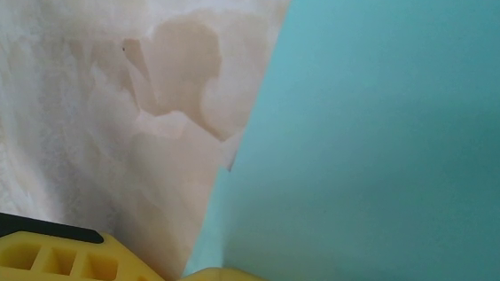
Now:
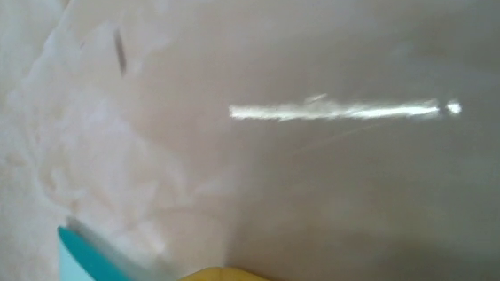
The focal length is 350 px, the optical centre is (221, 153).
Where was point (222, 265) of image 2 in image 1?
moved
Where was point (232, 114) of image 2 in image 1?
moved
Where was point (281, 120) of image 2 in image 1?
moved
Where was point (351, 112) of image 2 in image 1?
moved
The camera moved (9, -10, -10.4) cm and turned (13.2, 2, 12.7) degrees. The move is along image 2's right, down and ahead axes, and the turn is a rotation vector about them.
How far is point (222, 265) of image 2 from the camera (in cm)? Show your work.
Same point in image 1: it moved, so can't triangulate
Estimated depth ≈ 9.4 cm
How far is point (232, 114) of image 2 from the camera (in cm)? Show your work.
Same point in image 1: it moved, so can't triangulate
Estimated depth ≈ 8.3 cm
